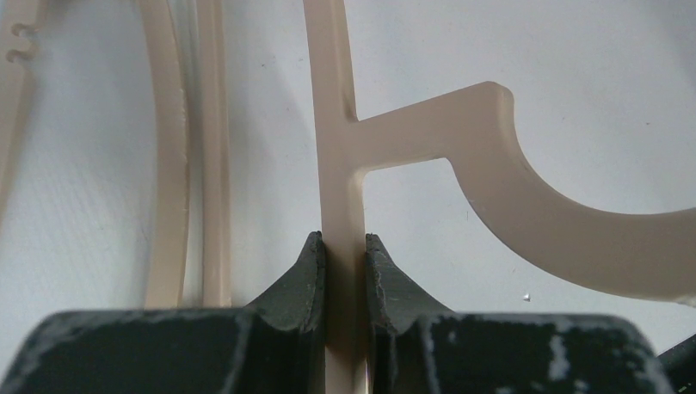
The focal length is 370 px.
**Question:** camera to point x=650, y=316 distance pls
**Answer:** Roughly 24 centimeters

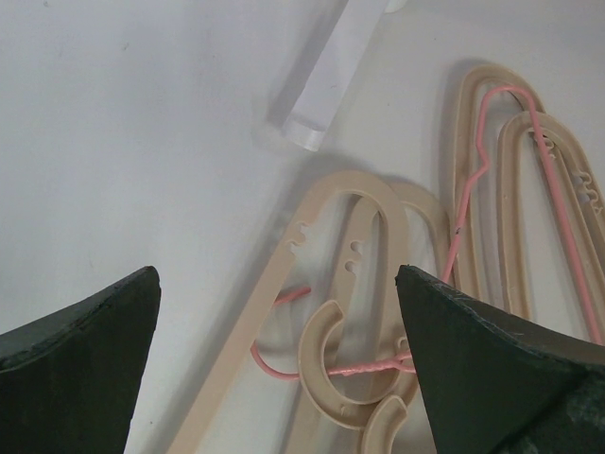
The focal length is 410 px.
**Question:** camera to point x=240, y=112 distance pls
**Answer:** Roughly 31 centimeters

